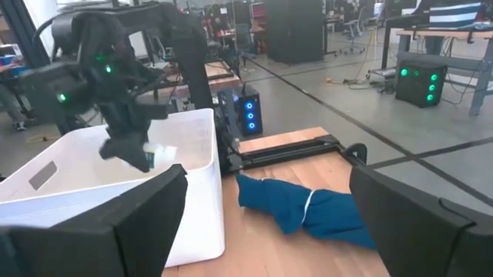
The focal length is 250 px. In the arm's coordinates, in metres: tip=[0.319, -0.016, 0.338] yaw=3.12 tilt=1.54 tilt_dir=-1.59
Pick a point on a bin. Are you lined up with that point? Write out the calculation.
Bin: pixel (192, 192)
Going straight down, the gripper lands: below the picture
Error right in the picture ~ -0.118 m
Error up in the picture ~ 0.241 m
Picture right, in the arm's axes = (cos(yaw), sin(yaw)) = (cos(3.12), sin(3.12)) = (-1.000, 0.022)
Picture up, in the arm's axes = (-sin(yaw), cos(yaw)) = (-0.022, -1.000)
Move = error right * picture right + error up * picture up = -0.118 * (-1.000, 0.022) + 0.241 * (-0.022, -1.000) = (0.113, -0.244) m
Target = tip + move = (0.319, -0.016) + (0.113, -0.244) = (0.432, -0.260) m
Distance to move = sqrt(0.113**2 + (-0.244)**2) = 0.269 m
Lined up (within 0.02 m)? 0.269 >= 0.02, so no
